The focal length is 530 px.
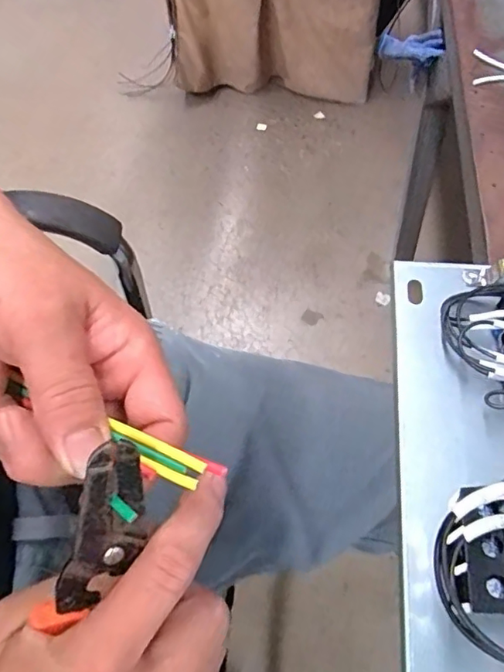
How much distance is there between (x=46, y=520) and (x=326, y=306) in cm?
79.7

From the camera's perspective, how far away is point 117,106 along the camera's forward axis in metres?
1.397

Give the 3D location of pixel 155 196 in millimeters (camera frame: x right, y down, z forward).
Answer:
(-221, -339, 1246)

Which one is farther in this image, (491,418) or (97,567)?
(491,418)

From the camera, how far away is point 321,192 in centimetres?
124.0

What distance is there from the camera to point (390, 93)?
4.372 feet

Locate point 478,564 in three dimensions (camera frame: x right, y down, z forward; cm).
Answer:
(8.8, 8.5, 20.8)

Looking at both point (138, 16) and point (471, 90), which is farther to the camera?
point (138, 16)

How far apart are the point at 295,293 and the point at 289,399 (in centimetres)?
67.7

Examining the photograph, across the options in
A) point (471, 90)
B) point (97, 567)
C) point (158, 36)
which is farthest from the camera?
point (158, 36)

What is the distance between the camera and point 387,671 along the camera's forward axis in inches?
31.08

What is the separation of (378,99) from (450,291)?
3.994ft

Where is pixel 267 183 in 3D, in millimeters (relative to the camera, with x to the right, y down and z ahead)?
(41, -376, 1248)

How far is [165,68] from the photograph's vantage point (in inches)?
53.76

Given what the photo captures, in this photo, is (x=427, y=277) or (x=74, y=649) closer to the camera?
(x=74, y=649)

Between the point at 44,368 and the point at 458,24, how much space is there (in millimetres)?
535

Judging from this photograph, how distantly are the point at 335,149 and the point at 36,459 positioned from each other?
48.37 inches

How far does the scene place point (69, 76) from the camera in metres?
1.526

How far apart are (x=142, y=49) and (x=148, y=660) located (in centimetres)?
159.8

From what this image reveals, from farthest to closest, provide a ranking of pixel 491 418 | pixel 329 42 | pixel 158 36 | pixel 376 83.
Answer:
pixel 158 36
pixel 376 83
pixel 329 42
pixel 491 418

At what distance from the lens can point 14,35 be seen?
1.683 meters

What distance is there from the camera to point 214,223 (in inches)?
46.78

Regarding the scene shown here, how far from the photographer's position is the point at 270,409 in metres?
0.447
